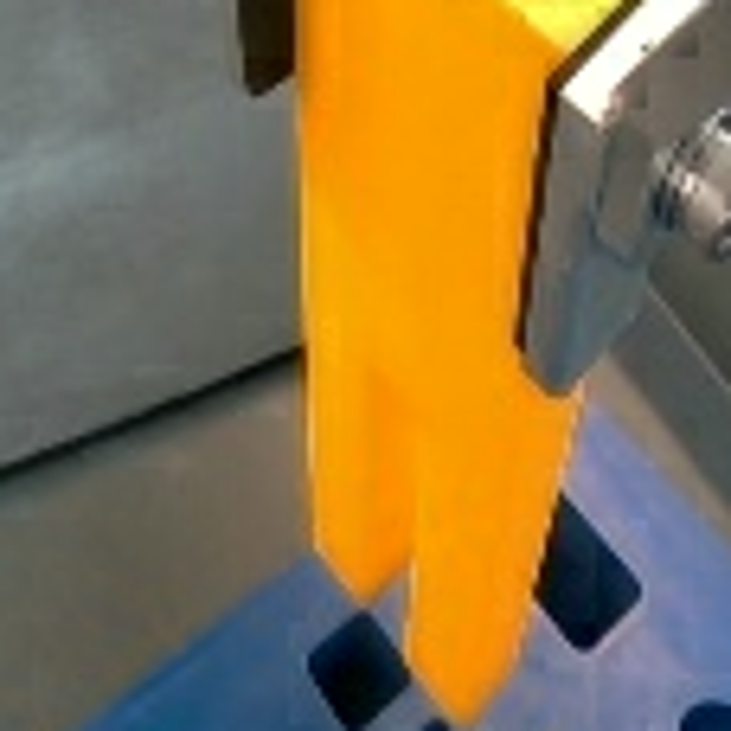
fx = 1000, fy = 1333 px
How far apart, point to point, are the surface at (272, 561) and the surface at (9, 503), in cm? A rough figure will do. Number only. Answer: 10
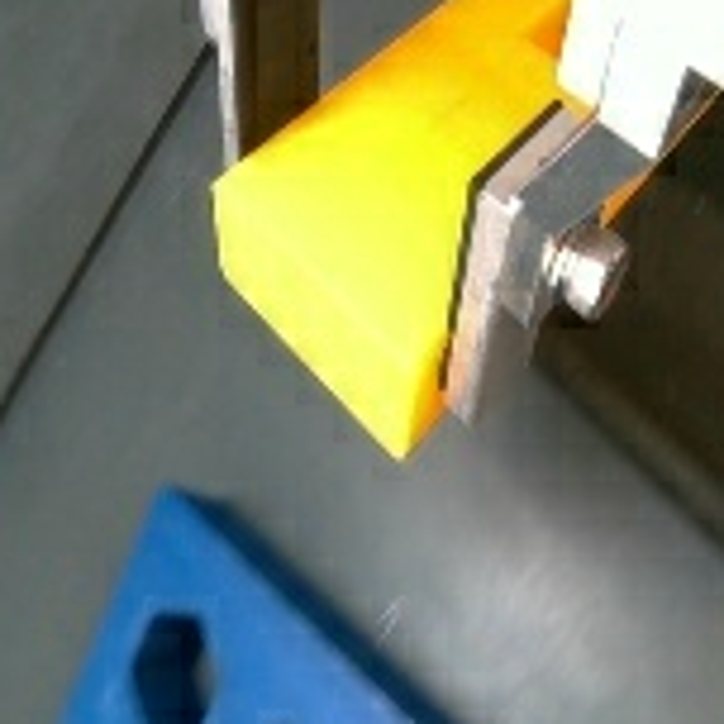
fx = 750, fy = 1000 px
How far apart, point to point, are the surface at (302, 26) and the surface at (450, 207), in cm? A rough figure will do. Number only. Answer: 4
